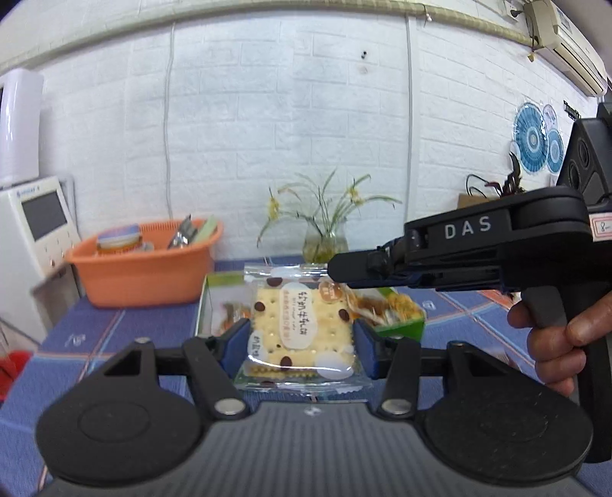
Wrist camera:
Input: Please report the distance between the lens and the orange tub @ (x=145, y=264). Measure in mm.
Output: Close to 411 millimeters.
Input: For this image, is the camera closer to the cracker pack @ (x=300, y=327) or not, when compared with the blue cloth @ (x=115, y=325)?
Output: Yep.
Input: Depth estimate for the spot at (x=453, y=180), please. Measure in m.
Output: Depth: 0.827 meters.
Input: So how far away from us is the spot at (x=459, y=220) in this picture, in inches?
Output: Around 4.0 inches.
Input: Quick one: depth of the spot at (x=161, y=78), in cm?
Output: 52.7 centimeters.
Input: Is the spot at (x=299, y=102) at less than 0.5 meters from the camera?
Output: Nope.
